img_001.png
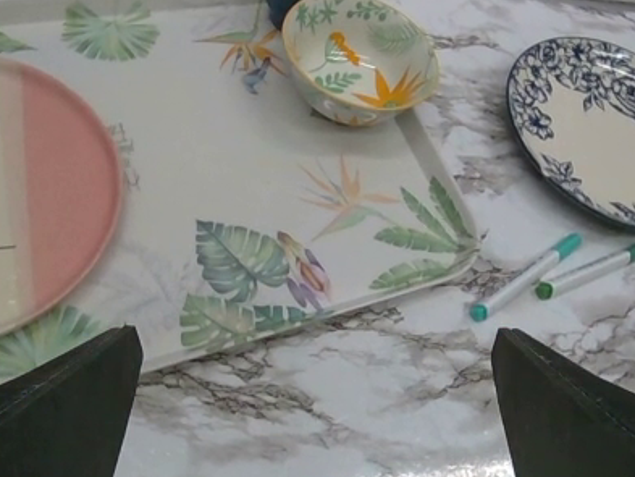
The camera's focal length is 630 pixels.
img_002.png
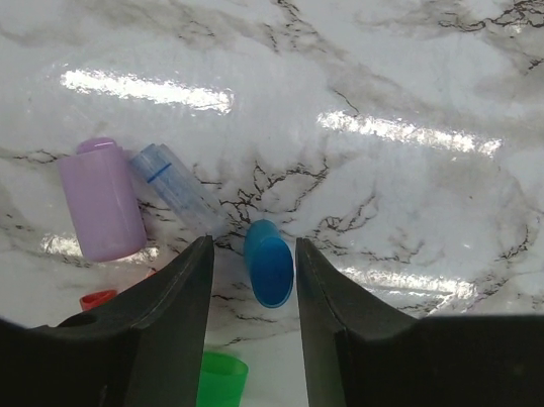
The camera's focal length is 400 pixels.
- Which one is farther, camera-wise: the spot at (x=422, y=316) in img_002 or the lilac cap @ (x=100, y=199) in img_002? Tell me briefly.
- It's the spot at (x=422, y=316) in img_002.
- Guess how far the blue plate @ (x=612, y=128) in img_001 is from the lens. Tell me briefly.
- The blue plate @ (x=612, y=128) in img_001 sits about 22.2 inches away.
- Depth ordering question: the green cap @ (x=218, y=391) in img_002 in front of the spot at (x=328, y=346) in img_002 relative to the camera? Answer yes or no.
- No
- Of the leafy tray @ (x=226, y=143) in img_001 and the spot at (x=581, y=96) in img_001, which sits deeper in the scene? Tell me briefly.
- Probably the spot at (x=581, y=96) in img_001.
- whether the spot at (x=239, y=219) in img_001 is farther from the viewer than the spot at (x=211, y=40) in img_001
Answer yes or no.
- No
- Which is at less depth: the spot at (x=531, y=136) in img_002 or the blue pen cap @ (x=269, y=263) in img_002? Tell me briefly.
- the blue pen cap @ (x=269, y=263) in img_002
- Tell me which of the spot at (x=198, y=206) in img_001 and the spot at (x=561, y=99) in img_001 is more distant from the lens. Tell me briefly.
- The spot at (x=561, y=99) in img_001 lies farther out.
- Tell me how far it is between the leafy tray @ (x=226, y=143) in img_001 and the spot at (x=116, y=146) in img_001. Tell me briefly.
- Straight line: 3.0 inches.
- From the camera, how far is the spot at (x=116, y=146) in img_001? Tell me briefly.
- Maybe 17.6 inches.
